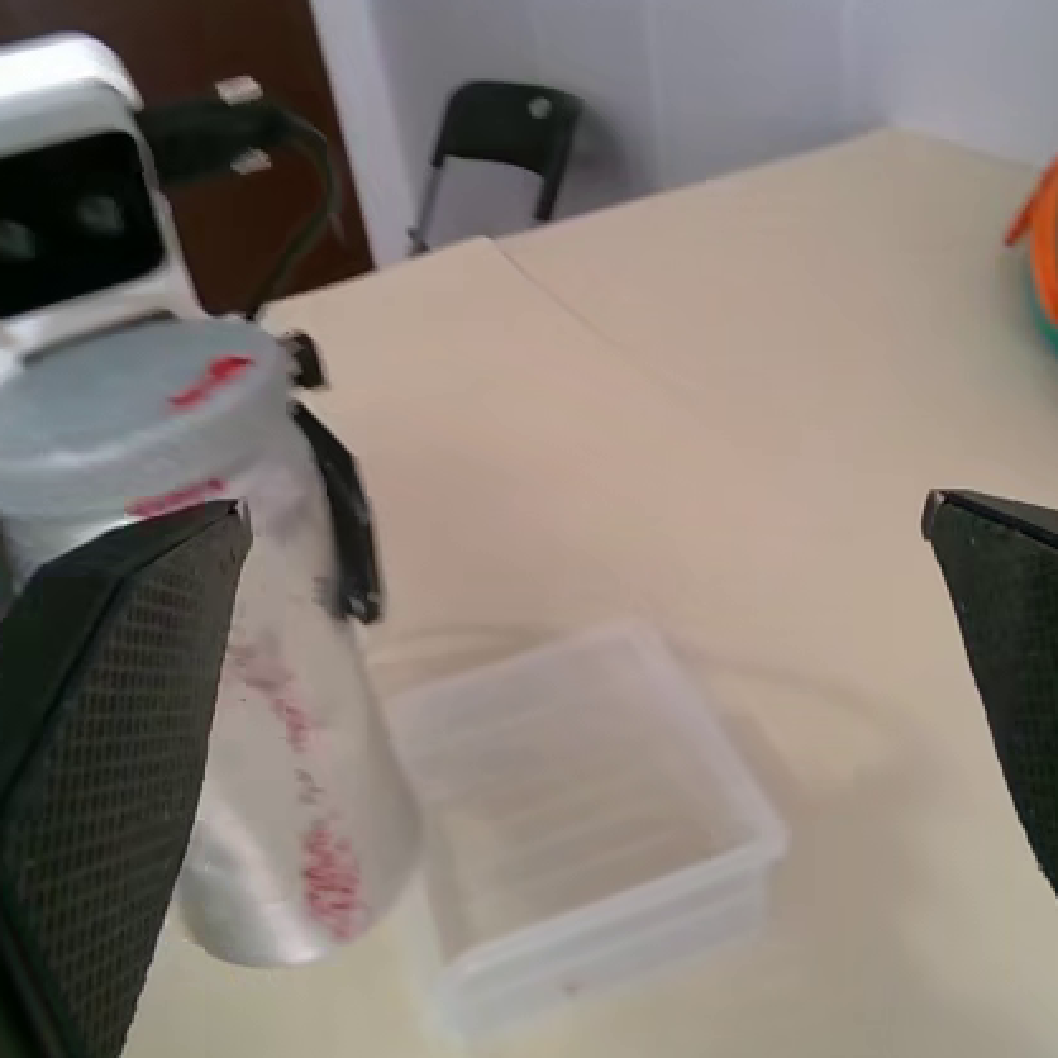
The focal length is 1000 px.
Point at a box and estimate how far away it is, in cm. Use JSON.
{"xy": [585, 823], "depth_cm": 31.6}
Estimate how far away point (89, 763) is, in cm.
6.6
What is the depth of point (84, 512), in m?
0.157
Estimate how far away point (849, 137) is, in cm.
93.7
